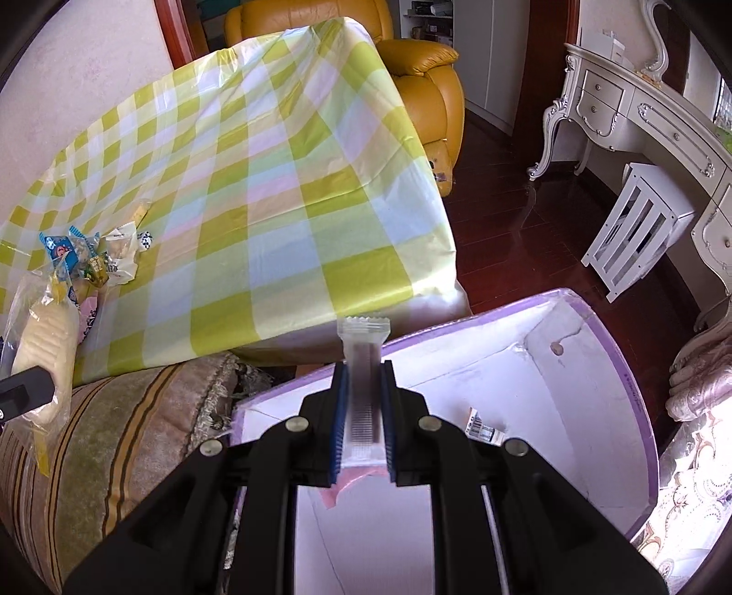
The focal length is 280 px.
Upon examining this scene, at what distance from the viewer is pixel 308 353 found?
0.26 m

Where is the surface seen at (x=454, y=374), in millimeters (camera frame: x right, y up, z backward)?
(98, -80, -292)

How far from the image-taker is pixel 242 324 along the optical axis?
0.615ft

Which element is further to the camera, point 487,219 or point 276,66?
point 487,219

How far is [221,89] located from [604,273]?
4.341 ft

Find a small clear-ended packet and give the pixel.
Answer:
(364, 385)

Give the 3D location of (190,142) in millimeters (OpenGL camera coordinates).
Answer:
(-321, 291, -383)

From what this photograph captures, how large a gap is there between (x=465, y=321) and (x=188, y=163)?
45.1cm

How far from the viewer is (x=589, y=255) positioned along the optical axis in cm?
84.4

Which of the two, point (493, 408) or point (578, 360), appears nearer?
point (578, 360)

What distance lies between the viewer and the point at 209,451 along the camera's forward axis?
2.44 inches

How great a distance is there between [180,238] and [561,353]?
16.56 inches

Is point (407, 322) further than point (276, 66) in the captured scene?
No

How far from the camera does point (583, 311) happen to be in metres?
0.20

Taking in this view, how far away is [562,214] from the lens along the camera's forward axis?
1058mm

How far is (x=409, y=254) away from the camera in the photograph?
20.6 centimetres

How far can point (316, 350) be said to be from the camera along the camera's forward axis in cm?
25.7

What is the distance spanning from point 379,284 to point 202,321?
0.14m
